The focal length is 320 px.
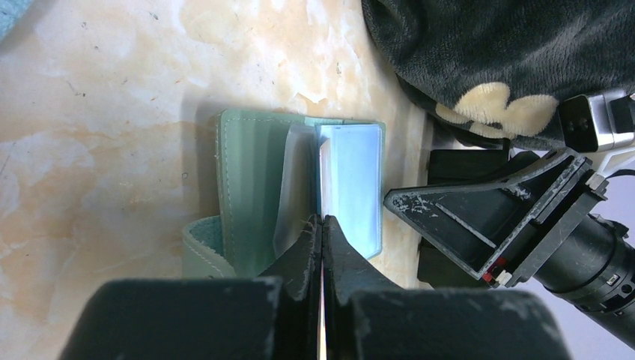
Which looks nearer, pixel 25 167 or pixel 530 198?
pixel 25 167

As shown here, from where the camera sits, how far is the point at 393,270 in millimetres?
300

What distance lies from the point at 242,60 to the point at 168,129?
0.160 feet

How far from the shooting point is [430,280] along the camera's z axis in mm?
356

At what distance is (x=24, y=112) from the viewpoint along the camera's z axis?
8.7 cm

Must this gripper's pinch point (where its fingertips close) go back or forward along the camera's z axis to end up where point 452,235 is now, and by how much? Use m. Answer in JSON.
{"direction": "forward", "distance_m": 0.077}

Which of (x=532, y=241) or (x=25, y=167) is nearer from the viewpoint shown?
(x=25, y=167)

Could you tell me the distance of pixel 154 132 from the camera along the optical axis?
11.5cm

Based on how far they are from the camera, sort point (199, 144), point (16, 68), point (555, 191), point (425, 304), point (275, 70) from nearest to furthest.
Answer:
point (425, 304)
point (16, 68)
point (199, 144)
point (275, 70)
point (555, 191)

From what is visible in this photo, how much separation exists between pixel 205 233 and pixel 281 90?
0.081m

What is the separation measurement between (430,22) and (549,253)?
166mm

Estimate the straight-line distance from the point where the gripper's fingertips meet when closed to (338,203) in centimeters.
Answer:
5.1

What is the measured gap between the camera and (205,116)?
13.1 centimetres

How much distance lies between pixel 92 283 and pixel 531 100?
28.8 cm

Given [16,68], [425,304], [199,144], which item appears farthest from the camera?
[199,144]

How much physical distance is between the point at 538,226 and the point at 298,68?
0.595ft

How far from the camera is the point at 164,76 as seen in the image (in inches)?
4.59

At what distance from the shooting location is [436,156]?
35.8cm

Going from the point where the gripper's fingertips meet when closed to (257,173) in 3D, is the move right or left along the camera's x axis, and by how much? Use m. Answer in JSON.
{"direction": "left", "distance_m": 0.029}

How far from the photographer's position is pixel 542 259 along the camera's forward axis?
0.666 feet

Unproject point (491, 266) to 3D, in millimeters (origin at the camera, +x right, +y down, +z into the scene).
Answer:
(113, 58, 216)

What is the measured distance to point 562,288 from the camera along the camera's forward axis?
0.724ft

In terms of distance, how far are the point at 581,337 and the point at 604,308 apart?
0.555m

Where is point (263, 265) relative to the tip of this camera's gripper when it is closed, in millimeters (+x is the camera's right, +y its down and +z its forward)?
(-27, 20, 0)

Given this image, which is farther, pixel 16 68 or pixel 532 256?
pixel 532 256

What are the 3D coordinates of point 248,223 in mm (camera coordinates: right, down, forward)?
(-32, 19, 140)

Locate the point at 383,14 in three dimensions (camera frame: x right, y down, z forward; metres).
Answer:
(0.041, -0.113, 0.220)
